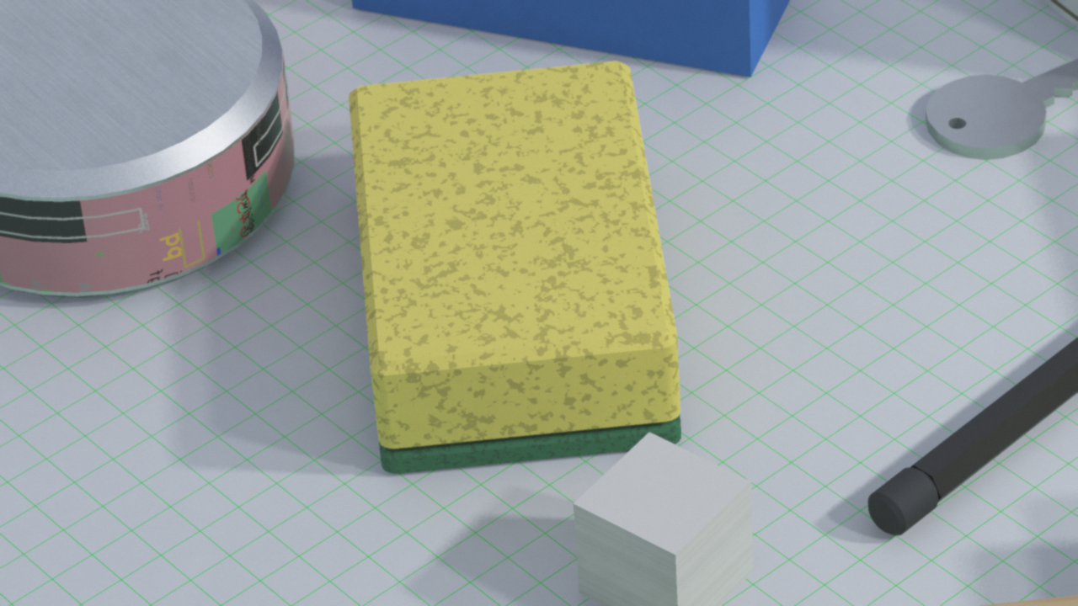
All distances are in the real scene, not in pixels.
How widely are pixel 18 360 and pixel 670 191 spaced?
0.15 meters

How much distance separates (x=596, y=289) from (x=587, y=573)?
0.06 m

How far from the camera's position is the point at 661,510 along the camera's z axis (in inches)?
27.69

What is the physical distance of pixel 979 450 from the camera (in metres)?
0.73

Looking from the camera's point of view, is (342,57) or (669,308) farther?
(342,57)

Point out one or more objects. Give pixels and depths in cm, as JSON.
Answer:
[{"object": "key", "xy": [995, 112], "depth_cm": 82.3}]

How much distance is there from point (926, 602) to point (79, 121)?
20.9 centimetres

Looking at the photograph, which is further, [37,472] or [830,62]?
[830,62]

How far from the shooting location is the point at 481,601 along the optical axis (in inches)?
28.41

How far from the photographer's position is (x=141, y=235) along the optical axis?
0.78 metres

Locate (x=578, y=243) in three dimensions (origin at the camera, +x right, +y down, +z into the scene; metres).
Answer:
(0.008, -0.012, 0.755)

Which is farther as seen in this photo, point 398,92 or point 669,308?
point 398,92

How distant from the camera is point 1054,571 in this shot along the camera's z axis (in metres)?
0.72

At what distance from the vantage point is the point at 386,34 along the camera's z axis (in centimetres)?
86.3

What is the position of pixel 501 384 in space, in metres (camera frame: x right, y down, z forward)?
(-0.007, 0.016, 0.735)

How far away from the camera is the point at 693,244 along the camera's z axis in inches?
31.47

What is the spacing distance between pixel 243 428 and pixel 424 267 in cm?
5.1

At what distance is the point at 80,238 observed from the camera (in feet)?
2.56
